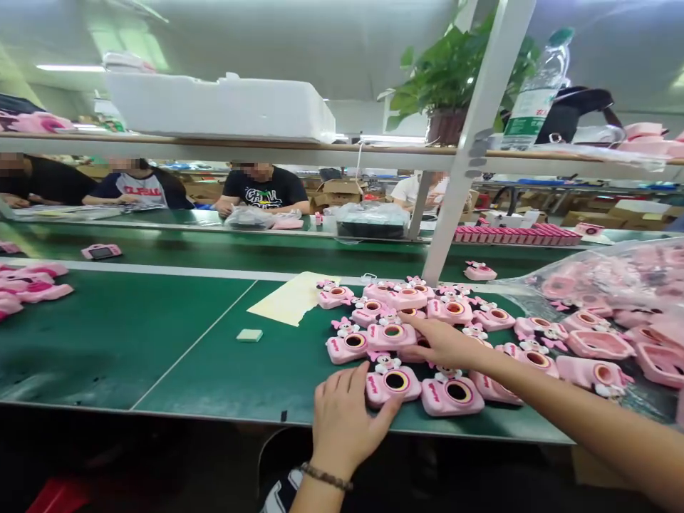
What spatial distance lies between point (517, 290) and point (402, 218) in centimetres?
60.9

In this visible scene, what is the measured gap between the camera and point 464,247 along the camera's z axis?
1076mm

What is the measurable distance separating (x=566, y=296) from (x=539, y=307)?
0.092m

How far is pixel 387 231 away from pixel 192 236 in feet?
4.025

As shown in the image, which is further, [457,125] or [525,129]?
[457,125]

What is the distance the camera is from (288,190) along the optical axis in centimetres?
155.7

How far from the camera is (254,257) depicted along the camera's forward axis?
1359mm

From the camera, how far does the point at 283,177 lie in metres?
1.496

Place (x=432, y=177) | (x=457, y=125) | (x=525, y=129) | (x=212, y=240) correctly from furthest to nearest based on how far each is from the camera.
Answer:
(x=212, y=240)
(x=432, y=177)
(x=457, y=125)
(x=525, y=129)

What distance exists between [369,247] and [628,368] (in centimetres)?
85.0

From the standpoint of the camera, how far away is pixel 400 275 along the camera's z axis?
100.3cm

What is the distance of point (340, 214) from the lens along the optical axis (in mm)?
1099

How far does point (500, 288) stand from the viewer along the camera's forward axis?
63.6cm

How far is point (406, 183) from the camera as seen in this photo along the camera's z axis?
5.042 feet

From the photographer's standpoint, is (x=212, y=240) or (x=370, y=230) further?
(x=212, y=240)

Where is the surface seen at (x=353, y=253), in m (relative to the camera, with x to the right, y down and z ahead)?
(0.057, -0.022, 1.059)

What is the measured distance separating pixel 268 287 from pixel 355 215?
0.601 metres

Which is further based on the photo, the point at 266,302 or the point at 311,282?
the point at 311,282

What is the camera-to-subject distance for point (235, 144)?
0.491 meters

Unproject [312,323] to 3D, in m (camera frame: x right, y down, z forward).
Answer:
(-0.066, 0.210, 0.532)

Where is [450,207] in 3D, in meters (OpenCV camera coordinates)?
(0.253, -0.150, 0.494)

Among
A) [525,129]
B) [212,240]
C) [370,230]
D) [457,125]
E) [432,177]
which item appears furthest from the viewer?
[212,240]

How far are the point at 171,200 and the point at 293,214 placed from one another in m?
1.319
